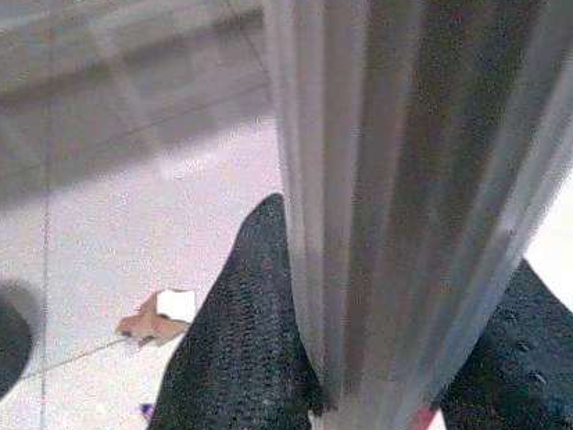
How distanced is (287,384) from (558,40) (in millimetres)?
43

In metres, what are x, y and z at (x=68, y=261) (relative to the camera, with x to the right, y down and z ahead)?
(-0.388, 0.082, 1.036)

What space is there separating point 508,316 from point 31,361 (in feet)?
3.215

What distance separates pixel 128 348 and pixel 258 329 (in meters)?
0.882

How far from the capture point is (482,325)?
6.3cm

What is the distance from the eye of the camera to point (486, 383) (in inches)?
2.53

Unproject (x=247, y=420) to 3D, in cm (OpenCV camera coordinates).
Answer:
(-0.4, 2.0, 5.8)

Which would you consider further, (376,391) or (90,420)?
(90,420)

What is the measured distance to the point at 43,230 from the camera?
1.104 m

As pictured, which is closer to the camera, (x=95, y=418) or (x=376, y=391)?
(x=376, y=391)

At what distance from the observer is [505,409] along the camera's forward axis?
0.061m

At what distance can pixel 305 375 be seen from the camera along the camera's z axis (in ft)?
0.218

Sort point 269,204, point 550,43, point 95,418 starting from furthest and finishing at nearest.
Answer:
1. point 95,418
2. point 269,204
3. point 550,43

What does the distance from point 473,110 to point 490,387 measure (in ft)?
0.105

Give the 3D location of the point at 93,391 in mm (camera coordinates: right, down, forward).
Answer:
(-282, 259, 861)

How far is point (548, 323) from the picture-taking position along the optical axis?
0.063 m

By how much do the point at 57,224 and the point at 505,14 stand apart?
115.7cm

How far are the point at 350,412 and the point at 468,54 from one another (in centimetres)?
4.6

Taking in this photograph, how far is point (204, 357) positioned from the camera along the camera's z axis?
0.063 metres

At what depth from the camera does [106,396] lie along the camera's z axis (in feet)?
2.791

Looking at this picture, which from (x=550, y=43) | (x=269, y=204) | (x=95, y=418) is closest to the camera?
(x=550, y=43)

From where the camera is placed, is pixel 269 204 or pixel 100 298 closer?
pixel 269 204

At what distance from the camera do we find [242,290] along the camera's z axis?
0.223ft
